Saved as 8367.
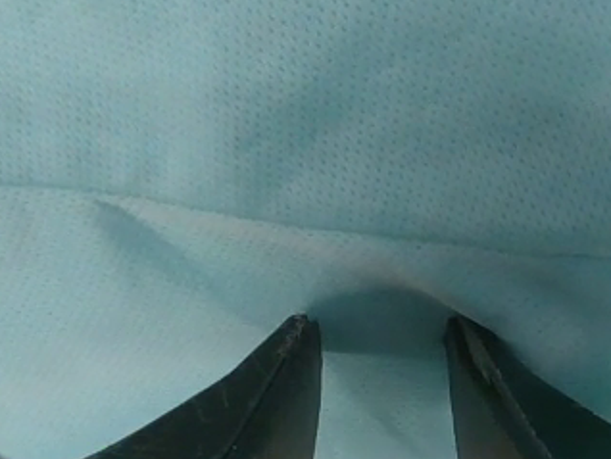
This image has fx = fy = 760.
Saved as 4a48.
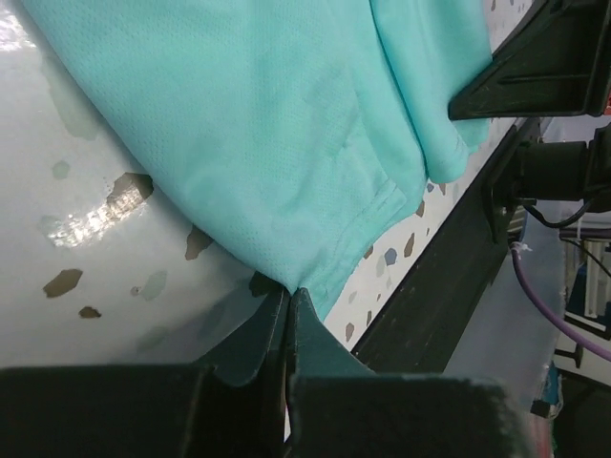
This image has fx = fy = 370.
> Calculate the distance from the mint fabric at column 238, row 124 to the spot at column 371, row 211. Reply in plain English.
The real-world distance between the mint fabric at column 238, row 124 and the spot at column 371, row 211 is approximately 3.6 inches.
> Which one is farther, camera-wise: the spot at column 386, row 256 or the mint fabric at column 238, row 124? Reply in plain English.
Of the spot at column 386, row 256 and the mint fabric at column 238, row 124, the one sitting further away is the spot at column 386, row 256.
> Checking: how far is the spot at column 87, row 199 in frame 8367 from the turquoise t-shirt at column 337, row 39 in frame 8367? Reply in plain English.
Measured point to point, the spot at column 87, row 199 in frame 8367 and the turquoise t-shirt at column 337, row 39 in frame 8367 are 2.4 inches apart.
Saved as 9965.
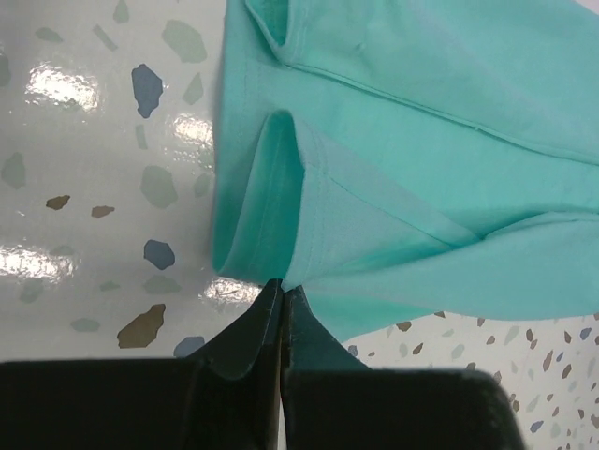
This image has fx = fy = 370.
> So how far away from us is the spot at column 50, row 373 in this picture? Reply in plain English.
The spot at column 50, row 373 has a depth from the camera of 1.3 inches.
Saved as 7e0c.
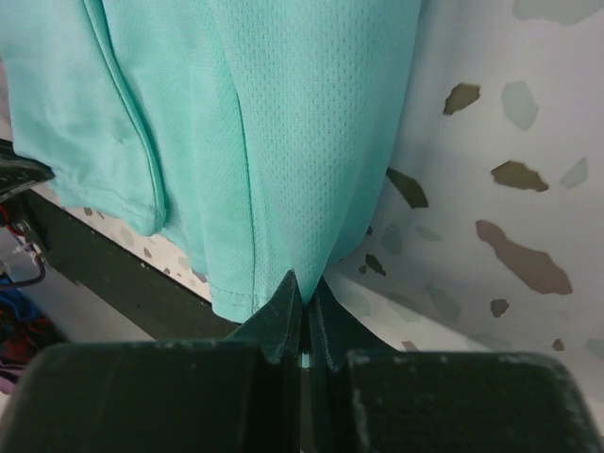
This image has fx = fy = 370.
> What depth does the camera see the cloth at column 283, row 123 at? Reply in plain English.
Looking through the camera, the cloth at column 283, row 123 is about 4.0 inches away.
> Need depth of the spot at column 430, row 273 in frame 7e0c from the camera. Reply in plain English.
From the lens, the spot at column 430, row 273 in frame 7e0c is about 5.0 inches away.
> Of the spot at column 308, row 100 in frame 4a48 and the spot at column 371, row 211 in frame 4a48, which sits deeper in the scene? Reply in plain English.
As for the spot at column 308, row 100 in frame 4a48 and the spot at column 371, row 211 in frame 4a48, the farther away is the spot at column 371, row 211 in frame 4a48.
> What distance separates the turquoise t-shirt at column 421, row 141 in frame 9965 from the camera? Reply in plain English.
From where the picture was taken, the turquoise t-shirt at column 421, row 141 in frame 9965 is about 8.9 inches away.
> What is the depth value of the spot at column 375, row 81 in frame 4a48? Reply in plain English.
The estimated depth of the spot at column 375, row 81 in frame 4a48 from the camera is 8.0 inches.
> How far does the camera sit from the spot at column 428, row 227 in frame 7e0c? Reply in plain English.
The spot at column 428, row 227 in frame 7e0c appears at a camera distance of 4.6 inches.
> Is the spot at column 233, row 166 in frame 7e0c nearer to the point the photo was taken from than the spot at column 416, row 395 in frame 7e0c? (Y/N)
N
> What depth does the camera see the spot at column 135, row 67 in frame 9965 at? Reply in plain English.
Looking through the camera, the spot at column 135, row 67 in frame 9965 is about 6.1 inches away.
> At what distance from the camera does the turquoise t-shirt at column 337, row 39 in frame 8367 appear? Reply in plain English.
Seen from the camera, the turquoise t-shirt at column 337, row 39 in frame 8367 lies at a depth of 5.1 inches.
